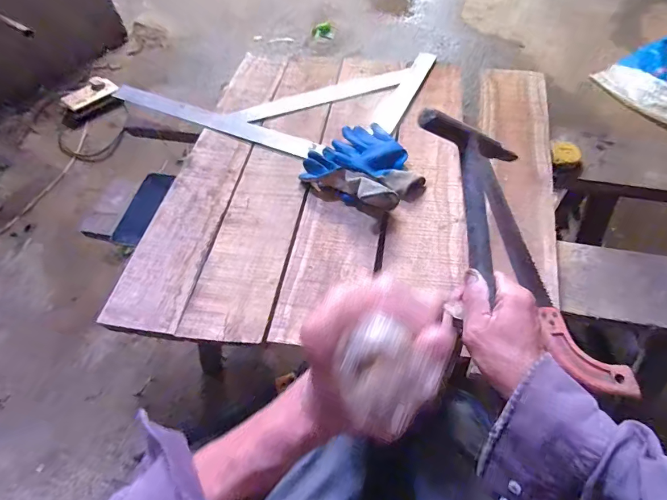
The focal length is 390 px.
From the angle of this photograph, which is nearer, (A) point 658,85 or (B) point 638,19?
(A) point 658,85

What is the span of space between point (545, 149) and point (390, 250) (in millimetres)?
369

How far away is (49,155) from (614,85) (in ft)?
7.186

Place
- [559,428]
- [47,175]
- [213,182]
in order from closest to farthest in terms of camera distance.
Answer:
[559,428] < [213,182] < [47,175]

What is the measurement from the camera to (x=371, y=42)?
192.5 centimetres

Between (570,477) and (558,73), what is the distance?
1837mm

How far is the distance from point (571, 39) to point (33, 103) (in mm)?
2235

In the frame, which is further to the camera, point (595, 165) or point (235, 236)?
point (595, 165)

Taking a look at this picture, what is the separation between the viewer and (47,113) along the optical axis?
58.54 inches

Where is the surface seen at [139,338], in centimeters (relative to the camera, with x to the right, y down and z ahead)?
(-50.9, 23.5, 108.4)

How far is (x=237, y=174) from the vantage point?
73.8 centimetres

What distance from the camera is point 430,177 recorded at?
688mm

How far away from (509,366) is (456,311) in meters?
0.070

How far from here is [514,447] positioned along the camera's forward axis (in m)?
0.314

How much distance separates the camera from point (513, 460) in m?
0.317

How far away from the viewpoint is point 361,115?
795 mm

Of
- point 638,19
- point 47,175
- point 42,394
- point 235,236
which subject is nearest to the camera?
point 235,236

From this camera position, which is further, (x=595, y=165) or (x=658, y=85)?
(x=658, y=85)

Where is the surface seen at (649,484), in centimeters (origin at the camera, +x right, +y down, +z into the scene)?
(21.4, 15.9, 24.8)

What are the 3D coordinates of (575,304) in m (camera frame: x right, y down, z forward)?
(0.382, 0.086, 0.585)

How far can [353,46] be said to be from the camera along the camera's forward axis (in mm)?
1929

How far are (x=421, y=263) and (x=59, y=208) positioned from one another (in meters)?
1.285

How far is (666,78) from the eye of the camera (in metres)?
1.519
